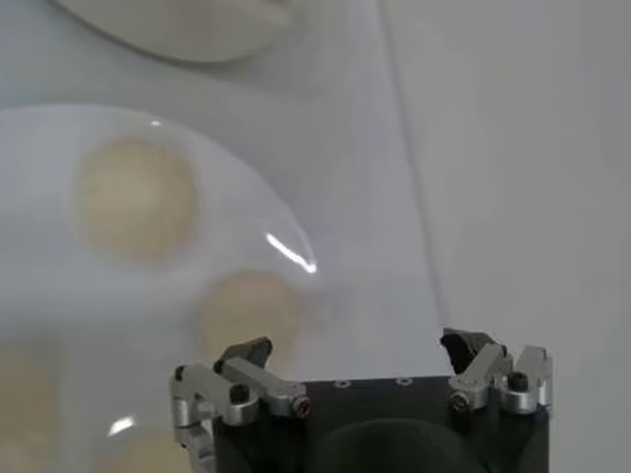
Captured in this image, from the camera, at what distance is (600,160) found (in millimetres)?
386

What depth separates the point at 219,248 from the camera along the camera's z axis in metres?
0.35

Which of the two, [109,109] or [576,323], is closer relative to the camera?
[109,109]

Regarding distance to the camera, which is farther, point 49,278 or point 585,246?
point 585,246

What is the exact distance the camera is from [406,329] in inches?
19.31

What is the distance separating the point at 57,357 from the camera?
264 mm

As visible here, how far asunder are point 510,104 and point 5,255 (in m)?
0.47

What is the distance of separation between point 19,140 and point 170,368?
0.18 meters

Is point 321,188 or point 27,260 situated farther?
point 321,188

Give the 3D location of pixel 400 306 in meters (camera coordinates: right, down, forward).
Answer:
(0.100, 0.082, 0.492)

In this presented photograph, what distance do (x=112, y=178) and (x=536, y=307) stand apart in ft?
1.36

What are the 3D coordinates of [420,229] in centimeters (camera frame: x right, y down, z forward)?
(14.0, -0.9, 55.5)

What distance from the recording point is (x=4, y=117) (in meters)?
0.26

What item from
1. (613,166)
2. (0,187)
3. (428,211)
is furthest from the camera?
(428,211)

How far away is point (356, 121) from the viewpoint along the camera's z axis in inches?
20.75

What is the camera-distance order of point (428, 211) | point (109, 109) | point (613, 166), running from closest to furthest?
1. point (109, 109)
2. point (613, 166)
3. point (428, 211)

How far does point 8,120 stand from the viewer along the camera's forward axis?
0.26m

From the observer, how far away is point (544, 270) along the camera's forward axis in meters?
0.43

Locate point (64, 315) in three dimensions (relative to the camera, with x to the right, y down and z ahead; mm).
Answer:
(-158, 50, 273)

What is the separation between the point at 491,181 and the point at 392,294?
0.564 ft

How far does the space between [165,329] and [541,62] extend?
1.450 ft

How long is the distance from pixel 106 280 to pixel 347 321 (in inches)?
9.13

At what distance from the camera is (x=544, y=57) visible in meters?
0.43
